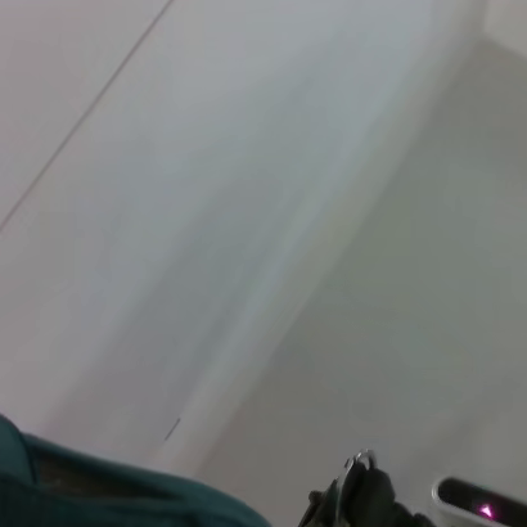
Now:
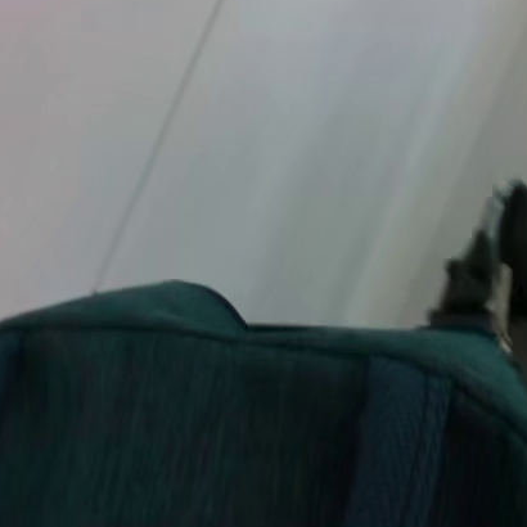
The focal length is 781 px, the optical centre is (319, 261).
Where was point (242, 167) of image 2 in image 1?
[103, 240]
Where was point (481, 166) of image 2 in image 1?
[345, 270]
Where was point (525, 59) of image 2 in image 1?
[401, 180]
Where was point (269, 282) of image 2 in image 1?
[110, 354]
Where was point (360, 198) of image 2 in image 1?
[221, 284]
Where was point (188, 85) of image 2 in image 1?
[62, 155]
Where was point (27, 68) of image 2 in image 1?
out of view
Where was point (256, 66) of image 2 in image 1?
[137, 147]
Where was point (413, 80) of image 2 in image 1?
[292, 182]
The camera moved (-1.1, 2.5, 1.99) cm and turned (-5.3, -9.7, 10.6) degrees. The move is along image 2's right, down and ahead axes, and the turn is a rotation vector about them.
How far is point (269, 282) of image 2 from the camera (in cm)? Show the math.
In image 1: (110, 354)
Lens distortion: small
Without the rotation = (110, 354) rotated by (5.3, 9.7, -10.6) degrees = (260, 303)
Shift in y = 303 - 282 = 21 px
Pixels from centre = 303 - 261 = 42 px
Depth = (focal length × move down - pixels from centre × move ahead) / shift = (781 × 2.5 - 42 × 1.99) / 21 = (1952.5 - 83.58) / 21 = 1868.92 / 21 = 89.0 cm
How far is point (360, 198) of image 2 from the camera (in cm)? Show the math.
In image 1: (221, 284)
Lens distortion: small
Without the rotation = (221, 284) rotated by (5.3, 9.7, -10.6) degrees = (352, 217)
Shift in y = 217 - 198 = 19 px
Pixels from centre = 217 - 261 = -44 px
Depth = (focal length × move down - pixels from centre × move ahead) / shift = (781 × 2.5 - (-44) × 1.99) / 19 = (1952.5 - (-87.56)) / 19 = 2040.06 / 19 = 107.4 cm
